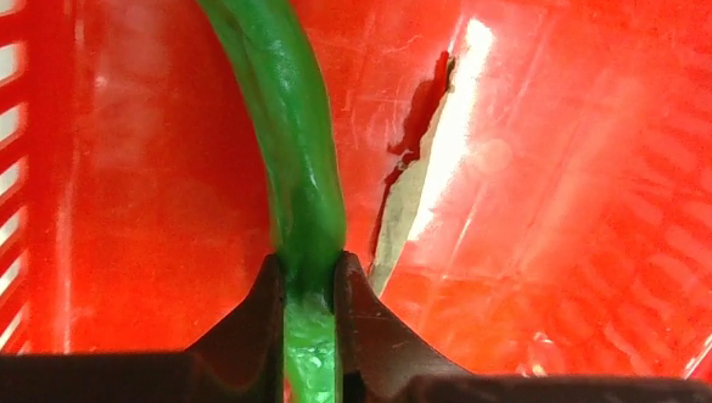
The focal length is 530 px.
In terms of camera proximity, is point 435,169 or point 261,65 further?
point 435,169

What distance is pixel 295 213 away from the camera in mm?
131

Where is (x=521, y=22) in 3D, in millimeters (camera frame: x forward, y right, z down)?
(144, 44, -48)

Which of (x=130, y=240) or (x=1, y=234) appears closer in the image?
(x=1, y=234)

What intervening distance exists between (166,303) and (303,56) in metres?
0.10

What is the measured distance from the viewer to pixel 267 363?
8.5 cm

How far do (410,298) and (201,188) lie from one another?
8.2 centimetres

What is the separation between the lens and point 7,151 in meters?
0.11

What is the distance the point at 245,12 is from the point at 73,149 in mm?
62

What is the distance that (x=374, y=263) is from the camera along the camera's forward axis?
0.17 meters

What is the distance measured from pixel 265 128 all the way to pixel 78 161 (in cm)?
5.5

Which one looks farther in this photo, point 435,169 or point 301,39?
point 435,169

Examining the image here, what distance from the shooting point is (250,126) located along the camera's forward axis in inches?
5.62

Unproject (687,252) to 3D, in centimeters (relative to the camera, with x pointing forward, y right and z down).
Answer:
(19.6, 11.7, 1.8)

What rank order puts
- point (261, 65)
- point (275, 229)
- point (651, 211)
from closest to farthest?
point (261, 65) → point (275, 229) → point (651, 211)

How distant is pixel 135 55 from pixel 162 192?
0.130ft

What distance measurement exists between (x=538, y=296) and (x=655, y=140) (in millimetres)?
65

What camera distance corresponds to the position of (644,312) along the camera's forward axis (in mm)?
207

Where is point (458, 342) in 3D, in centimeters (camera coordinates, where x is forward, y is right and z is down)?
(20.0, 3.8, 5.3)

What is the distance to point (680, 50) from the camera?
0.513ft

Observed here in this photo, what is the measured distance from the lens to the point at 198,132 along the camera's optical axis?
5.54 inches

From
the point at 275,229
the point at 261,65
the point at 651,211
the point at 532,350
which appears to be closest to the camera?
the point at 261,65

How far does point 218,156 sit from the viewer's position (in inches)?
5.72
